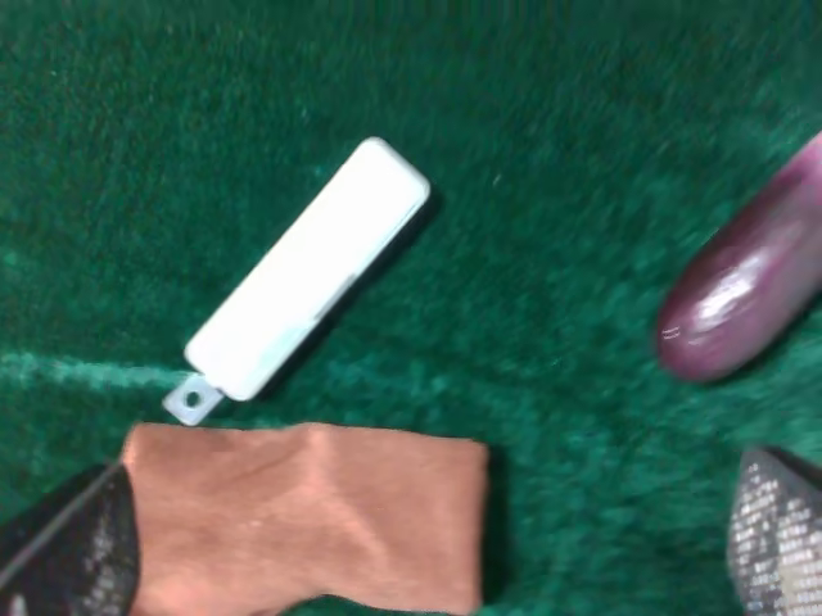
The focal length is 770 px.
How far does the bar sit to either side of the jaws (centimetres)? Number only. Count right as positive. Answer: -4.7
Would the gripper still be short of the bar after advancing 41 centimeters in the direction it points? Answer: no
